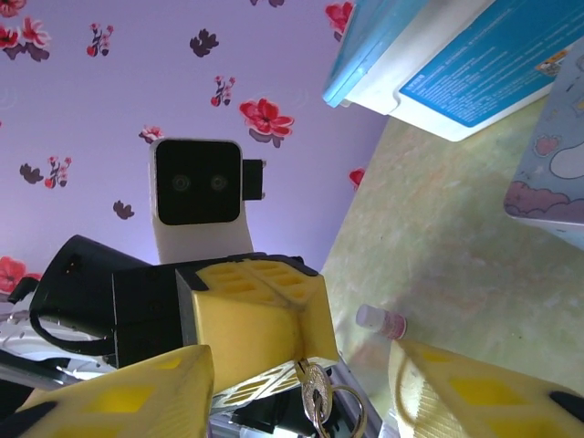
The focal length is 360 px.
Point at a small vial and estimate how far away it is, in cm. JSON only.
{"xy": [388, 324], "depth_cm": 39.8}
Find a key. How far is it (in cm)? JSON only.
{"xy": [313, 378], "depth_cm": 9.7}
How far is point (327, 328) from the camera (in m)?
0.119
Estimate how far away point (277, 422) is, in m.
0.426
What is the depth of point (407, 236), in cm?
47.3
